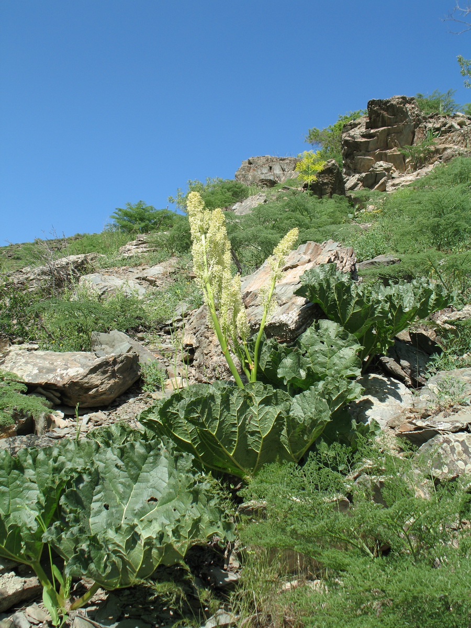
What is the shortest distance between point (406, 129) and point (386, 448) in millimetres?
28319

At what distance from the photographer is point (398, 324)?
3.77 meters

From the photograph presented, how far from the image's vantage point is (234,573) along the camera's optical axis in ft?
7.72

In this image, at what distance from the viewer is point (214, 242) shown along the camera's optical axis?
10.9 feet

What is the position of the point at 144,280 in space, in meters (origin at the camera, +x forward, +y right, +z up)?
(9.52, -2.13, 0.78)

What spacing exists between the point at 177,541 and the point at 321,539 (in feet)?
2.21

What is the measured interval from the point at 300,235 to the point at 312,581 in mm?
7519

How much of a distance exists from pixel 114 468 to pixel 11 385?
6.11 feet

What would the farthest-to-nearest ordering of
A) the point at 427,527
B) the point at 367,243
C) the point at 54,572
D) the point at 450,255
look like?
the point at 367,243 → the point at 450,255 → the point at 54,572 → the point at 427,527

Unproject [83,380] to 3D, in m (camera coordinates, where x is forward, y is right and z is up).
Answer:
(4.33, -1.62, -0.71)

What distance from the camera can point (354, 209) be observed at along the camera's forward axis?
16.0 meters

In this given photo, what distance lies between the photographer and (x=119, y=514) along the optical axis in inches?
82.2

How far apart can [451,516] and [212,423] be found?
1.38 meters

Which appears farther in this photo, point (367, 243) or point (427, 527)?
point (367, 243)

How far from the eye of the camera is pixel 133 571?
6.11ft

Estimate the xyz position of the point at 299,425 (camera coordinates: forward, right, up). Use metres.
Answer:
(2.62, 0.41, -0.72)

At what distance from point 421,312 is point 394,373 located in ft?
2.08

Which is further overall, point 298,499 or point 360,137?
point 360,137

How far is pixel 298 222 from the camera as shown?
10.4 m

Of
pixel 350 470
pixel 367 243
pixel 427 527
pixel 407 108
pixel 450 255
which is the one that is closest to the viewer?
pixel 427 527

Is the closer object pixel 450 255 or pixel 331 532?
pixel 331 532

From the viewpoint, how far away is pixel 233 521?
7.93 feet

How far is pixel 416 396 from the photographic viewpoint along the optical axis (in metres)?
3.52
